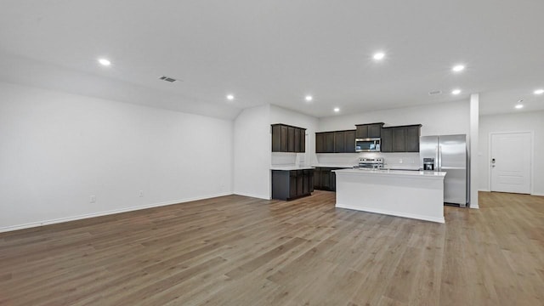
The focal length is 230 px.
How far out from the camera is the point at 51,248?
10.5 ft

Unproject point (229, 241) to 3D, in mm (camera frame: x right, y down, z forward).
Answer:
(-645, 1335, 3426)

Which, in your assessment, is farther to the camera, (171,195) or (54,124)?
(171,195)

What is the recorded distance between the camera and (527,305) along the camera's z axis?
1.97 meters

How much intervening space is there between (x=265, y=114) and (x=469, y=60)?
15.2 ft

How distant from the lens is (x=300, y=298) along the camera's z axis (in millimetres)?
2064

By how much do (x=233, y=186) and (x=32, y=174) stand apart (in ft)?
15.6

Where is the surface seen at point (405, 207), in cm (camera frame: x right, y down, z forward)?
(278, 115, 477)

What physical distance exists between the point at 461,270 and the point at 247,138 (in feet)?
19.1

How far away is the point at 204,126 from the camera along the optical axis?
698 centimetres

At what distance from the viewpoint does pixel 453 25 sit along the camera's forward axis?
2.63 meters

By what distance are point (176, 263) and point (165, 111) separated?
14.7 feet

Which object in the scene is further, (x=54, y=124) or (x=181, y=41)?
(x=54, y=124)

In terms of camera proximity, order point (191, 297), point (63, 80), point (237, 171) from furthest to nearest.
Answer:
point (237, 171), point (63, 80), point (191, 297)

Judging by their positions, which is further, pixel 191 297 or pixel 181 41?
pixel 181 41

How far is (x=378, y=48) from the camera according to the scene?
3.25m

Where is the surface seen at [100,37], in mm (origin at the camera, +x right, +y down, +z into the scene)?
(-2215, -1489, 2947)

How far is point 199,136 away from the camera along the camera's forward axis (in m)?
6.85

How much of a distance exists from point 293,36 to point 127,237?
3885 mm

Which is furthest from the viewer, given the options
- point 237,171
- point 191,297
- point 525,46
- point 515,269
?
point 237,171

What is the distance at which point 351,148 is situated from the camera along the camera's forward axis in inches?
319

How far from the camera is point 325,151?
8.70 m

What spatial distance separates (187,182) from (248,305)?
5.07 metres
